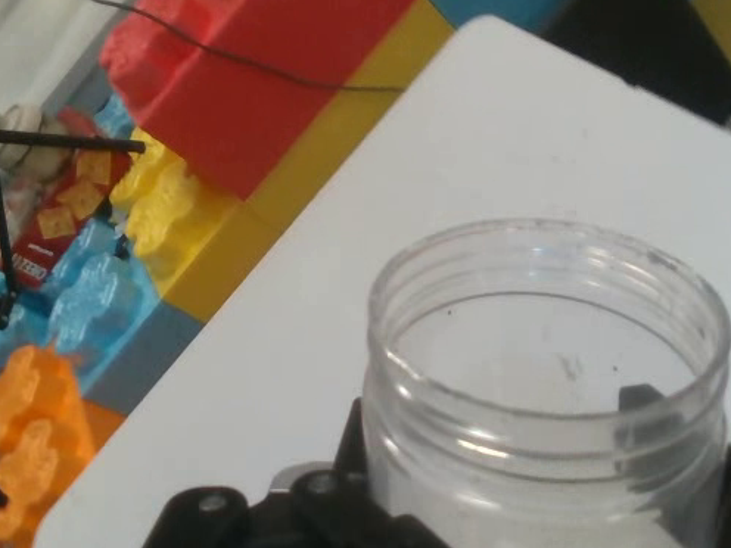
Distance of the spot at (426, 168) relative to the red packet located at (58, 215)? No need to be exact. -> 60 cm.
Which of the two, the spot at (103, 354) or the spot at (426, 168), is further from the camera? -> The spot at (103, 354).
quick q: the red packet located at (58, 215) farther from cam than the spot at (186, 128)? Reply YES or NO. -> YES.
Please verify whether the lens is less than 30 cm from the spot at (529, 195). Reply YES or NO. -> NO.
Give the range difference of the spot at (684, 105) relative to the spot at (355, 237). No need to be exact. -> 43 cm.
